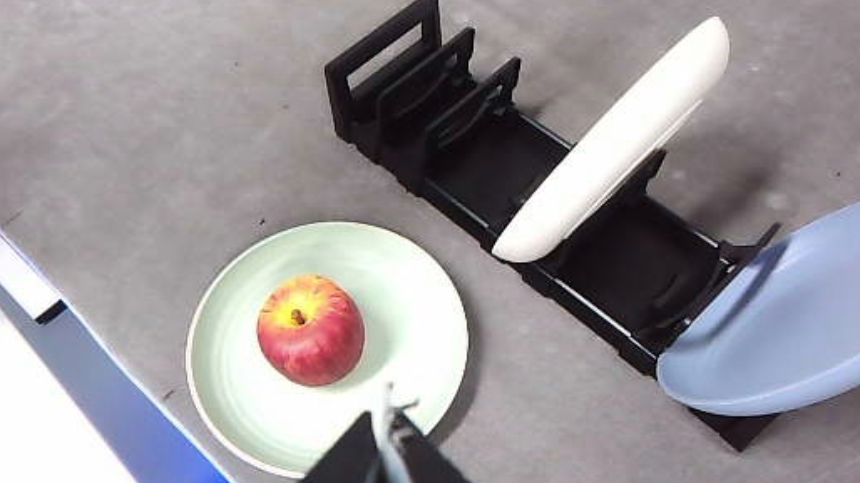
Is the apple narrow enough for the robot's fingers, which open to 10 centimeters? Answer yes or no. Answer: yes
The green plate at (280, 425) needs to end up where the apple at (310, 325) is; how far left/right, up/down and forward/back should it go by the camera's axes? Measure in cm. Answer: right by 2 centimeters, up by 7 centimeters, back by 3 centimeters
